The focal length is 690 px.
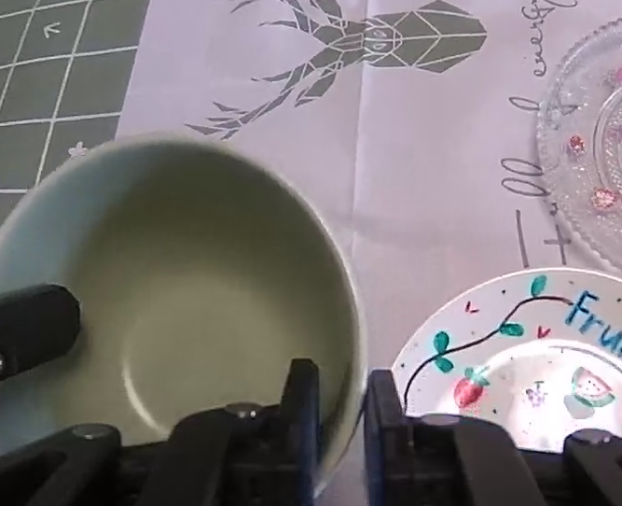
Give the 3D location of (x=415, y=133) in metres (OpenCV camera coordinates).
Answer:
(0.051, -0.059, 0.340)

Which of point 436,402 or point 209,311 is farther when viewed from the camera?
point 436,402

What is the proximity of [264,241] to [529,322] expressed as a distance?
0.536 ft

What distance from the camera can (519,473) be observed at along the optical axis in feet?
0.263

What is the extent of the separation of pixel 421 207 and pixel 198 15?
0.633 ft

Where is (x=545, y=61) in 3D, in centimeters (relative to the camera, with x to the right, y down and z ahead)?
(12.0, -9.8, 33.6)

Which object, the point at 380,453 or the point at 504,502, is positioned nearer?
the point at 504,502

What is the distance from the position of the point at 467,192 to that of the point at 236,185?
0.190 meters

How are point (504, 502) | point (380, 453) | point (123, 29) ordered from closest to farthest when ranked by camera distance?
1. point (504, 502)
2. point (380, 453)
3. point (123, 29)

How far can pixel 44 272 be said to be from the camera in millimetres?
162

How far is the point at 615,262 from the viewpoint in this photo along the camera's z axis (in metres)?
0.288

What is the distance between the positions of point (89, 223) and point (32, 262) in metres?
0.017

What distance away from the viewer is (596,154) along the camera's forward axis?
12.23 inches

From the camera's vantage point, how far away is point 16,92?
1.404 feet

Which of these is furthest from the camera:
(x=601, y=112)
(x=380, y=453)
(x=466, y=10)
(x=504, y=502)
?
(x=466, y=10)

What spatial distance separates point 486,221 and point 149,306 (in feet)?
0.603

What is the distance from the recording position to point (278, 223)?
157 millimetres

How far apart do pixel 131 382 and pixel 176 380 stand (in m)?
0.013

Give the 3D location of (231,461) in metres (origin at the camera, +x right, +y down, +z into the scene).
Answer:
(-0.011, 0.028, 0.091)

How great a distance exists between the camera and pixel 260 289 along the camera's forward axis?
17.2 cm

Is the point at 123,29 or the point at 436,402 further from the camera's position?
the point at 123,29

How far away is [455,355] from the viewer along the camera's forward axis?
28.9cm

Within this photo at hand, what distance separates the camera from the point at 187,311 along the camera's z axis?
179 millimetres
